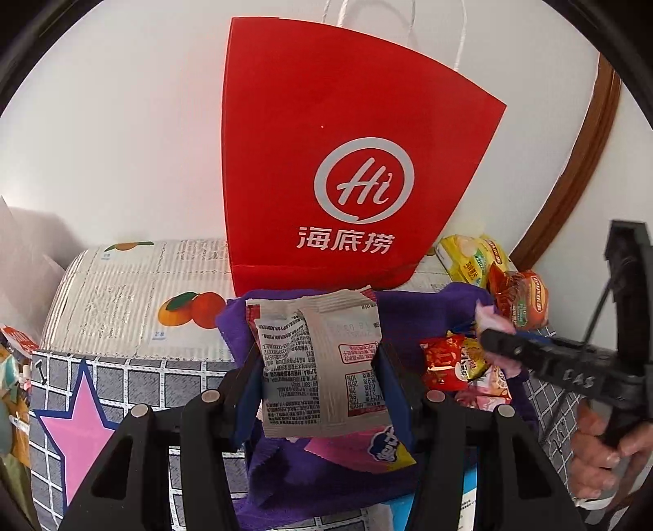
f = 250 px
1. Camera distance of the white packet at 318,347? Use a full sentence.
The estimated depth of the white packet at 318,347 from the camera is 10.7 centimeters.
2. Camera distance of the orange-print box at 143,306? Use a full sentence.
The estimated depth of the orange-print box at 143,306 from the camera is 23.9 centimeters.
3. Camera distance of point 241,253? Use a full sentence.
The estimated depth of point 241,253 from the camera is 23.3 centimeters.
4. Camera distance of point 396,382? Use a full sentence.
The estimated depth of point 396,382 from the camera is 8.6 centimeters.
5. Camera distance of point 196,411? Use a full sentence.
The estimated depth of point 196,411 from the camera is 6.5 centimeters.
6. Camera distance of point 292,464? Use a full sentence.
The estimated depth of point 292,464 from the camera is 17.2 centimeters.
